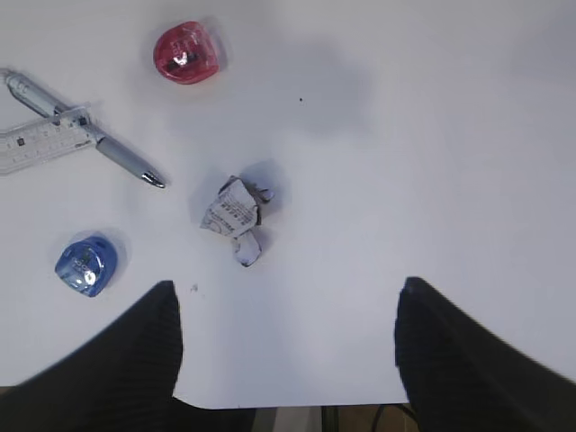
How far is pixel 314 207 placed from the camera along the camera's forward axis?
1.068 feet

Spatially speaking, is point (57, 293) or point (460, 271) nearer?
point (460, 271)

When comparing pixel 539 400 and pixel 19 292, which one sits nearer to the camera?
pixel 539 400

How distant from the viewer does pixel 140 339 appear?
0.297 ft

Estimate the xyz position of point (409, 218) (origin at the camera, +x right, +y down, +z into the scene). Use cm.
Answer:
(8.7, 1.4, 32.0)

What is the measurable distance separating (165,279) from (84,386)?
0.279 metres

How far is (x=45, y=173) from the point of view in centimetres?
34.0

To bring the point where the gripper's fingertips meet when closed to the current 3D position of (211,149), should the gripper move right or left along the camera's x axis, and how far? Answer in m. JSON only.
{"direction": "left", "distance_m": 0.056}

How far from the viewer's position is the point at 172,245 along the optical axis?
1.111 ft

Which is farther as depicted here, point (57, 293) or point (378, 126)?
point (57, 293)

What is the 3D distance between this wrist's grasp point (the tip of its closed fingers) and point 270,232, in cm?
21.0

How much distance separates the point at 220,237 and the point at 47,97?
0.163m

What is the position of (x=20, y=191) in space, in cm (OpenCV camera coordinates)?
(-20.7, -0.6, 34.3)

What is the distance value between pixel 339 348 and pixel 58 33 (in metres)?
0.314

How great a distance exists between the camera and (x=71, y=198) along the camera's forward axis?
0.341 meters

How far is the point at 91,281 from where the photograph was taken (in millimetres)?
326

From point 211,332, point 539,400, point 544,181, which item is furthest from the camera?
point 211,332

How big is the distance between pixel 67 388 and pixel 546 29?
340 millimetres

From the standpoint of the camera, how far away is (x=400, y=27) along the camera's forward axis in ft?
1.005

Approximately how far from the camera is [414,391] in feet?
0.350

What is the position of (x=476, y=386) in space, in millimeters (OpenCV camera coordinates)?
(31, 32, 75)

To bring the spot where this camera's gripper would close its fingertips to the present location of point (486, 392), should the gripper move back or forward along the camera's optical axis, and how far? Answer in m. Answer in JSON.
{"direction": "back", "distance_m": 0.050}

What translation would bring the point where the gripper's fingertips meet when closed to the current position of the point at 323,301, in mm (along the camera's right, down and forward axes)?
(27, 52, 212)

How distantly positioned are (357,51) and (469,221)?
0.144 meters

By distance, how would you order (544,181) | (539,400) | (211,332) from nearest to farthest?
(539,400) < (544,181) < (211,332)

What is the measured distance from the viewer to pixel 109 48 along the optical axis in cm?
32.5
